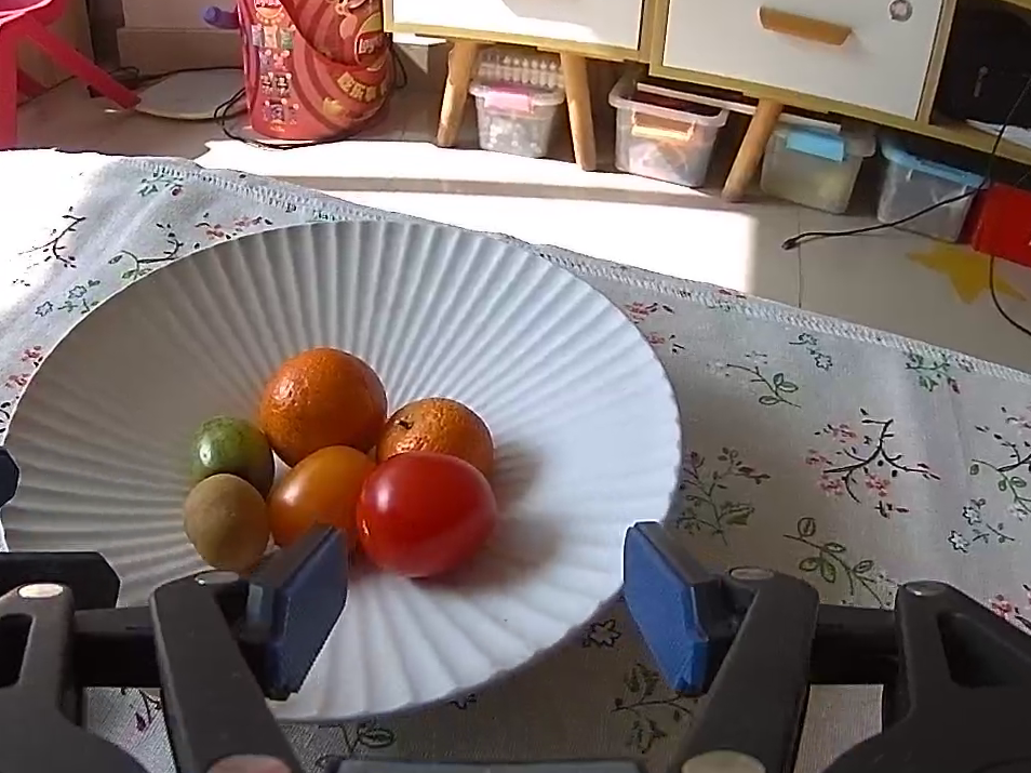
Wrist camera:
**Question:** To shift the view from the red tomato near column 427, row 508 toward the green fruit near column 229, row 445, should the camera pan left or right?
**Answer:** left

**Question:** If the green fruit near column 229, row 445 and the red tomato near column 427, row 508 were swept leftward together in the camera's view, which of the green fruit near column 229, row 445 or the red tomato near column 427, row 508 would be at the back, liable to be bumped from behind?
**Answer:** the red tomato

